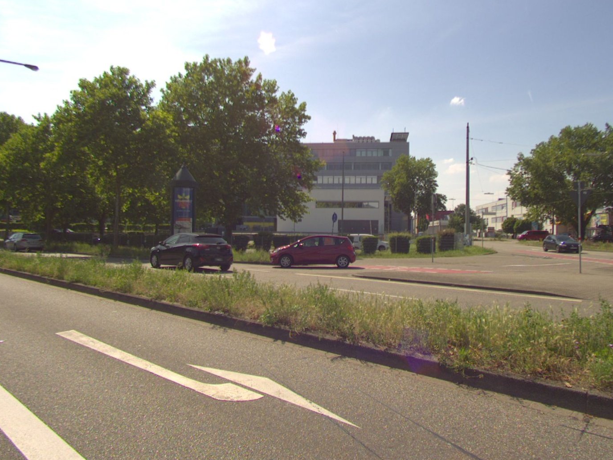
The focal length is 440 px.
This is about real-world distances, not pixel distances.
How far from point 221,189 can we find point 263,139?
5.64m

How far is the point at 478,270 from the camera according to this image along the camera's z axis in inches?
766

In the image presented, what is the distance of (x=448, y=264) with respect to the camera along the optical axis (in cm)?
2434

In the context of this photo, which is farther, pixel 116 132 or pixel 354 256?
pixel 116 132

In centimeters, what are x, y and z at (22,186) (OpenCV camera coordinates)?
(-2730, -404, 4346)

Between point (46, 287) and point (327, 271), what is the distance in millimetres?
10648

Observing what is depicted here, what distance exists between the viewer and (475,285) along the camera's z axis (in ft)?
42.6

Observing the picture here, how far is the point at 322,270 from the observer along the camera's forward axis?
1995cm

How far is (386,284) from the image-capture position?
13.6 m

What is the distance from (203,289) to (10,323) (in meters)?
3.04

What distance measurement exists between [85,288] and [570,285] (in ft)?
43.5

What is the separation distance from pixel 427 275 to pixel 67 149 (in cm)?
2633

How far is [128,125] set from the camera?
103ft

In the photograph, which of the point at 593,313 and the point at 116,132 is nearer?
the point at 593,313

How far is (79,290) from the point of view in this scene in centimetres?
1035

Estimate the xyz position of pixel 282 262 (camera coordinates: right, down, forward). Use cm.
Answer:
(-110, 142, 2032)

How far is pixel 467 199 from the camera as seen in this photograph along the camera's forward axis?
3598 centimetres

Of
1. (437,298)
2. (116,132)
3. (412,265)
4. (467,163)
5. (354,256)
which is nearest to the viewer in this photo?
(437,298)

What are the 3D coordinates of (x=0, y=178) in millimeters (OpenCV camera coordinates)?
(-26612, -4373, 39342)

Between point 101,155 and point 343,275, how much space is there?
22.0m

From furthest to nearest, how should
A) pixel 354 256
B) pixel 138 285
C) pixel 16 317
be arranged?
pixel 354 256, pixel 138 285, pixel 16 317

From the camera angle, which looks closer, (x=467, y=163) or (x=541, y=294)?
(x=541, y=294)

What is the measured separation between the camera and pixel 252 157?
35.4 meters
